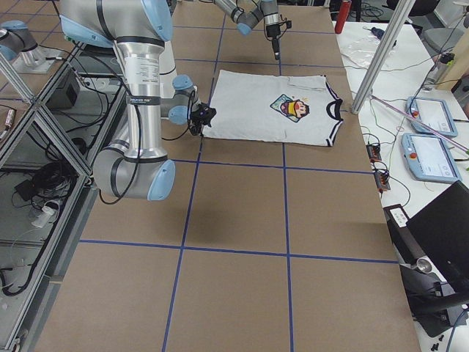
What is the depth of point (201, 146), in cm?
130.9
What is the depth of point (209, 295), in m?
0.927
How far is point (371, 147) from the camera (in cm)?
138.6
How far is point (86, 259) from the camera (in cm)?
99.6
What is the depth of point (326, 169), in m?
1.230
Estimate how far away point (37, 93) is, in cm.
156.1
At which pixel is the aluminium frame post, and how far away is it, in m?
(401, 12), 1.016 m
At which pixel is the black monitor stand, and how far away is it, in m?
(437, 304), 0.876 m
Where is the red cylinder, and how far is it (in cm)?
(344, 11), 197.7 cm
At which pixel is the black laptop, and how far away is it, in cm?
(440, 230), 87.7 cm
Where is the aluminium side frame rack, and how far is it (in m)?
(53, 138), 1.729 m
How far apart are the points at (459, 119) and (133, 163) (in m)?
1.808
